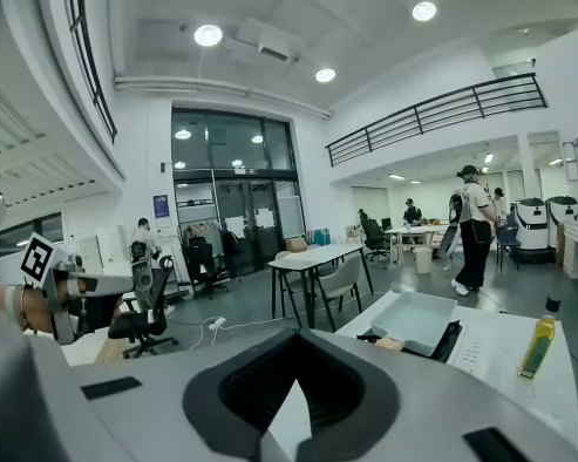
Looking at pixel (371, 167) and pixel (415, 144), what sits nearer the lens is pixel (415, 144).
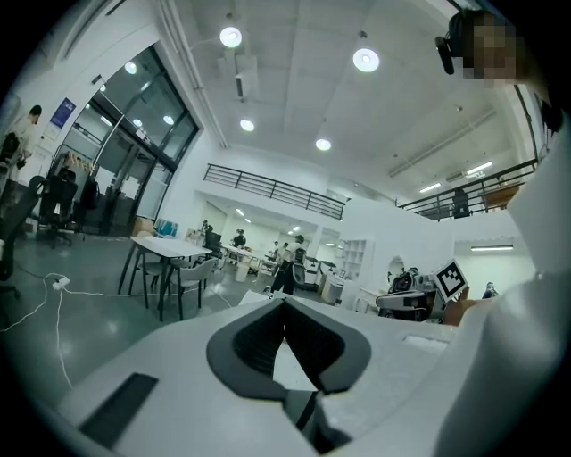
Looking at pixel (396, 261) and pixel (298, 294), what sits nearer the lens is pixel (396, 261).
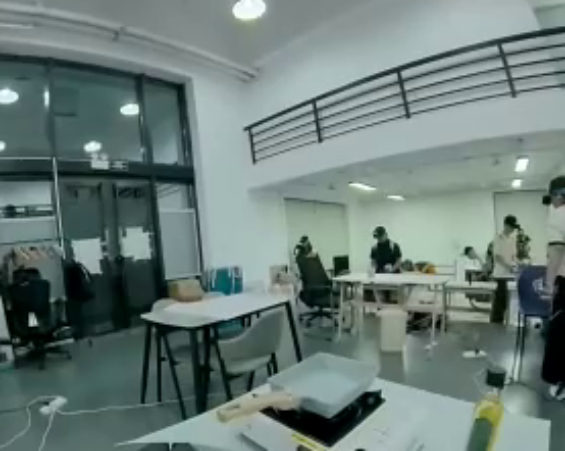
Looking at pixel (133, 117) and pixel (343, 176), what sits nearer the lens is pixel (133, 117).
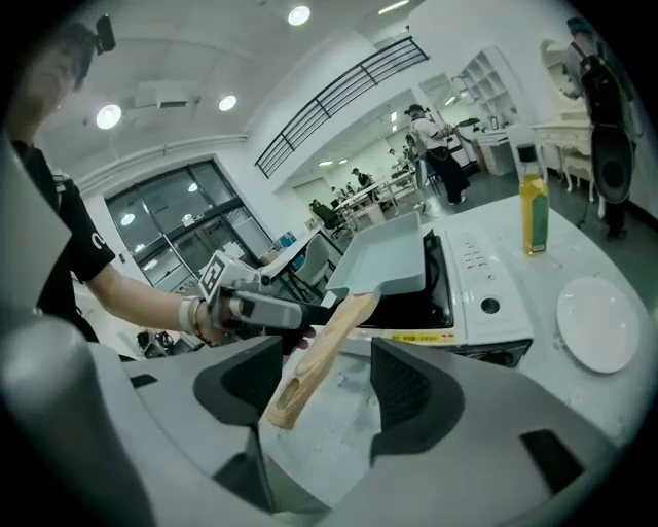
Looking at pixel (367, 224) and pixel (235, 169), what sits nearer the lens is pixel (367, 224).
